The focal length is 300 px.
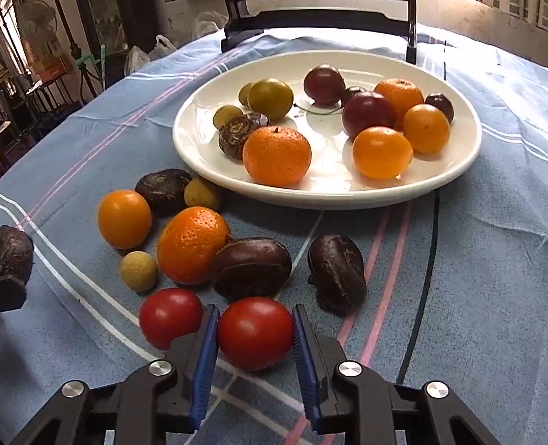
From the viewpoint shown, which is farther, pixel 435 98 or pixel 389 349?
pixel 435 98

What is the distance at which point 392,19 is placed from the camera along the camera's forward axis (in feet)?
1.288

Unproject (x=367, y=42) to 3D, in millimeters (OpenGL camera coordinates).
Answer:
(177, 332, -450)

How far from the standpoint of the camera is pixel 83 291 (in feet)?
0.535

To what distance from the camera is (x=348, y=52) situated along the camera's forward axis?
29.6cm

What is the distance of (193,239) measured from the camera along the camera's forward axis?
0.141 m

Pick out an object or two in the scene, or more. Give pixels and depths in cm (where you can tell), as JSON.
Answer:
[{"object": "white plate", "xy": [326, 197], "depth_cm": 14.2}, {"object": "red tomato", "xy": [255, 334], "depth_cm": 10.5}, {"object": "black cable", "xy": [432, 248]}]

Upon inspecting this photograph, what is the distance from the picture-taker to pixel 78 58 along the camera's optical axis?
1567 millimetres

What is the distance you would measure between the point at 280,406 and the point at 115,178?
0.233 metres

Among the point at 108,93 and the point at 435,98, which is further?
the point at 108,93

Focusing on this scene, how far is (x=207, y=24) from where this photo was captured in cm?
104.4

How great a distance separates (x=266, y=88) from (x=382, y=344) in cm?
21.4

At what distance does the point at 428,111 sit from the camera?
182 millimetres

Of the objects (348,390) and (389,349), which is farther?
(389,349)

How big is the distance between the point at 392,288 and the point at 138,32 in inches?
67.70

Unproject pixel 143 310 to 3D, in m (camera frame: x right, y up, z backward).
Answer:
(-0.062, -0.042, -0.126)

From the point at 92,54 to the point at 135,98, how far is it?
5.711ft

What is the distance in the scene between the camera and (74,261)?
18.3 centimetres
